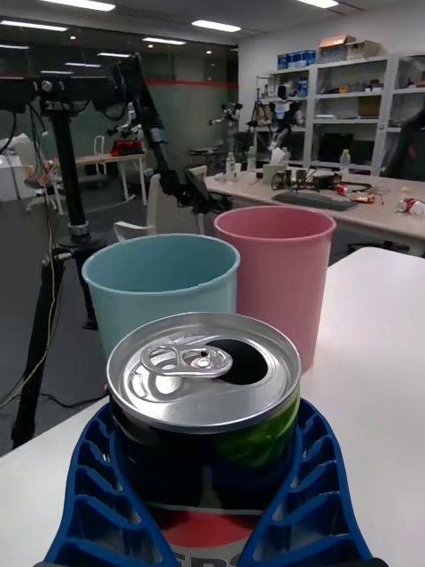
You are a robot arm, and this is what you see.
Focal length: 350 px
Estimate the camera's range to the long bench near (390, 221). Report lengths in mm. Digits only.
1502
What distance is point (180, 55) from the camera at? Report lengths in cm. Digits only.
723.3
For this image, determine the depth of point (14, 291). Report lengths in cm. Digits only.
275.5
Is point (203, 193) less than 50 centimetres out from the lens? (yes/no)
no
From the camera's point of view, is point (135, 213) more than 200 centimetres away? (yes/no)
yes
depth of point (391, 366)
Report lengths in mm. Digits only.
530
